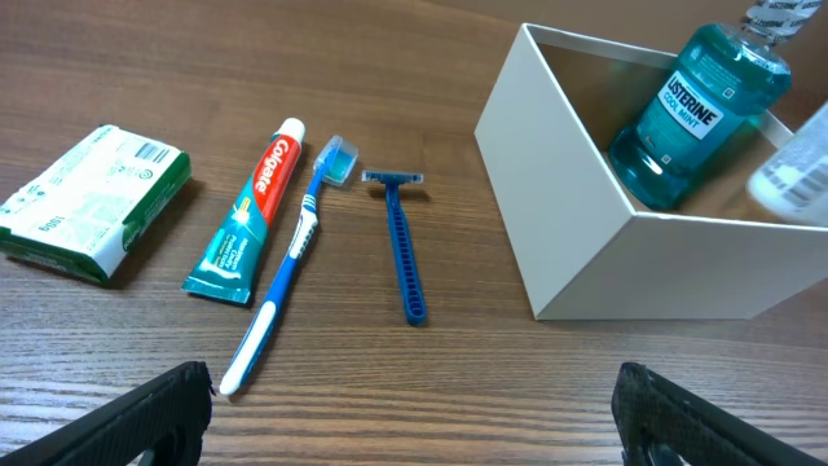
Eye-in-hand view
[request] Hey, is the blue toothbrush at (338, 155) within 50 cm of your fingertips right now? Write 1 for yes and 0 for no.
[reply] 1
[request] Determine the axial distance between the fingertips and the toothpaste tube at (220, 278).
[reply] Close to 11.7 cm.
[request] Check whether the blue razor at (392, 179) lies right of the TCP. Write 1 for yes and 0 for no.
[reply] 0
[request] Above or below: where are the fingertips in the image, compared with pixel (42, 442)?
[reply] In the image, the fingertips are above pixel (42, 442).
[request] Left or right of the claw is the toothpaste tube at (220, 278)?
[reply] Should be left.
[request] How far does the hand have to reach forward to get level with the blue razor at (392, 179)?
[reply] 21.0 cm along the approach axis.
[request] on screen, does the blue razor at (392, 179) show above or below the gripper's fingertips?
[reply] The blue razor at (392, 179) appears above the gripper's fingertips in the camera image.
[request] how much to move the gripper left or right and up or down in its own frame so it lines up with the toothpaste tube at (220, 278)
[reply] Shift 10.2 cm to the left and 4.7 cm down.
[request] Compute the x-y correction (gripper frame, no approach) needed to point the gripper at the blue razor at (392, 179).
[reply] In gripper coordinates, pointing the fingers straight at the blue razor at (392, 179) calls for a shift of 1.6 cm to the left and 2.3 cm down.
